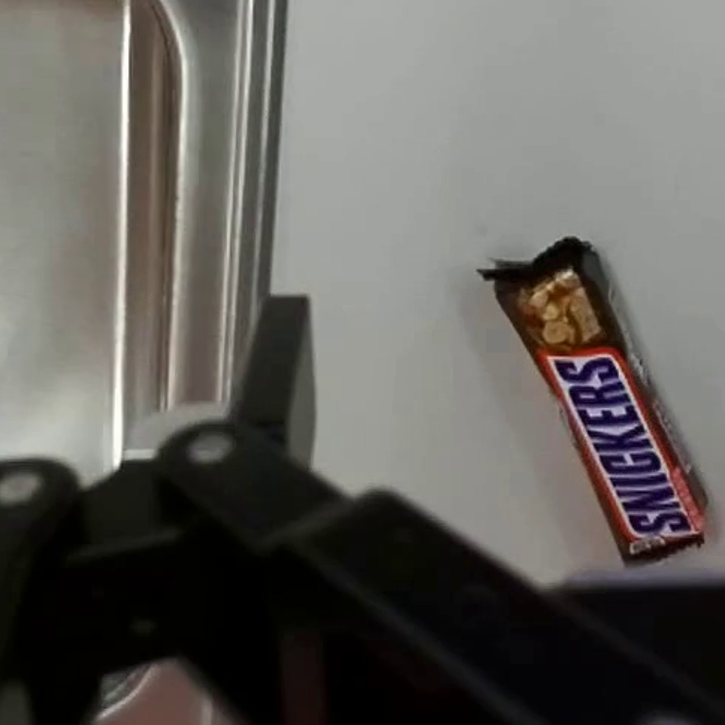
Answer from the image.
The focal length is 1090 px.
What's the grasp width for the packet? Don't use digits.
three centimetres
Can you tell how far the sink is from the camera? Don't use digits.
thirty-four centimetres
